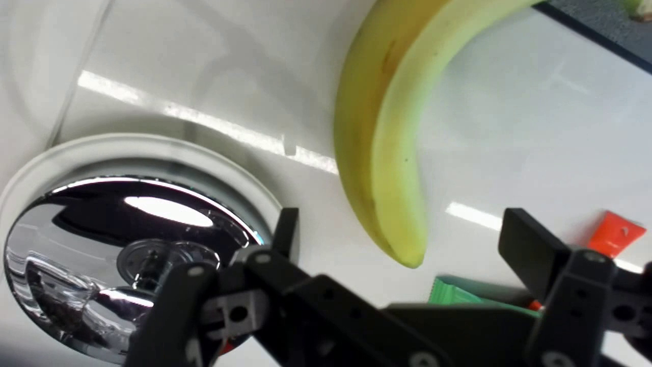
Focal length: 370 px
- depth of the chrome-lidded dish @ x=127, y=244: 17.7cm.
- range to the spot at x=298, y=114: 17.6cm.
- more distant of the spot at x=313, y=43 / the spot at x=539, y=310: The spot at x=539, y=310.
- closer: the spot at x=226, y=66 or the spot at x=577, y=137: The spot at x=226, y=66.
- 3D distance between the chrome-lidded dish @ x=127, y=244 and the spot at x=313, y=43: 12.7cm.
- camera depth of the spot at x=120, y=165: 16.5cm.
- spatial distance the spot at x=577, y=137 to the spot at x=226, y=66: 17.9cm.
